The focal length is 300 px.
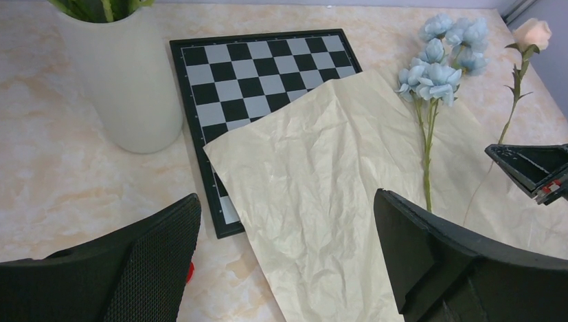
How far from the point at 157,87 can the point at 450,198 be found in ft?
1.56

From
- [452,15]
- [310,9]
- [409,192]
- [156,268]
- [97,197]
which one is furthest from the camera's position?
[452,15]

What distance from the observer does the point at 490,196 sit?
52.1 cm

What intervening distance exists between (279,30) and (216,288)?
1.477 ft

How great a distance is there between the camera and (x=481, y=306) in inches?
2.61

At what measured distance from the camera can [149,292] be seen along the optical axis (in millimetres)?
94

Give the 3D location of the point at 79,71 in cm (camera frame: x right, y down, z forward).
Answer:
(-18.9, -8.3, 27.5)

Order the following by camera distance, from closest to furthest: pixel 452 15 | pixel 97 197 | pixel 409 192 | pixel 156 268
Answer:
pixel 156 268
pixel 97 197
pixel 409 192
pixel 452 15

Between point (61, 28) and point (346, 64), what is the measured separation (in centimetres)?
42.3

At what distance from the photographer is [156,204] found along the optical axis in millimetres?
392

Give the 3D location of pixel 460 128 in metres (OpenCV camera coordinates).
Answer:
(0.343, -0.064, 0.565)

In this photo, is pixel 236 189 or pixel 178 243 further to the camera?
pixel 236 189

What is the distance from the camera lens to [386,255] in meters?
0.13

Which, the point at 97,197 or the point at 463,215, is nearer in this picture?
the point at 97,197

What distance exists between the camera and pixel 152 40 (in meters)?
0.27

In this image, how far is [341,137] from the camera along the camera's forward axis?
42.1 cm

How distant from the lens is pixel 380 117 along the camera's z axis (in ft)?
1.62

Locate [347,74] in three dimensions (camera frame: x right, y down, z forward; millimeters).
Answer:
(114, -154, 526)

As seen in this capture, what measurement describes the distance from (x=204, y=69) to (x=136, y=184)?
198 millimetres

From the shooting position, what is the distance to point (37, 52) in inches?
17.06

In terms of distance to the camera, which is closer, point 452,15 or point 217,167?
point 217,167

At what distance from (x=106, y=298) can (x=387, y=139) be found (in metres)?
0.46

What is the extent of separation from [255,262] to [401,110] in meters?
0.37
